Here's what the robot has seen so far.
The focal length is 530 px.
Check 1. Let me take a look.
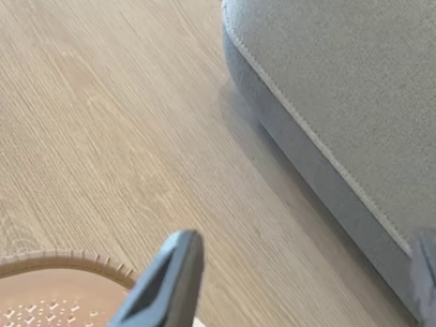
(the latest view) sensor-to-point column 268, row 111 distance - 61.9cm
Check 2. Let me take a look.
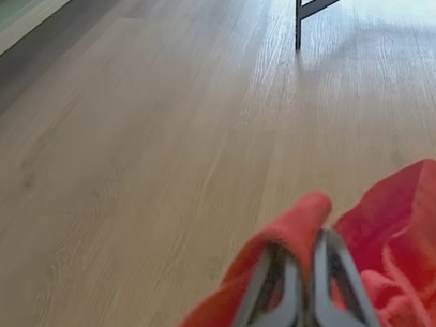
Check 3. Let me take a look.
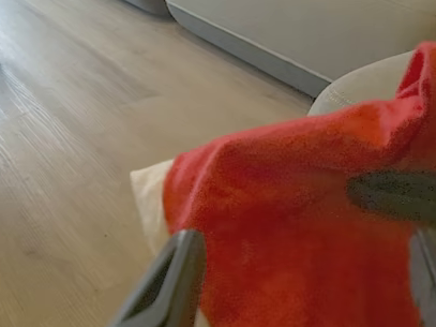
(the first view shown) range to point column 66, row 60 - 67.6cm
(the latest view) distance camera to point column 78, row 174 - 119.6cm
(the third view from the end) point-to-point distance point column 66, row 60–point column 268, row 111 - 25.0cm
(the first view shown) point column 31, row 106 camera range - 61.8cm
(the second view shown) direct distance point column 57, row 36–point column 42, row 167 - 67.3cm
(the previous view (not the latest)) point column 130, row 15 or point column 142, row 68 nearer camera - point column 142, row 68
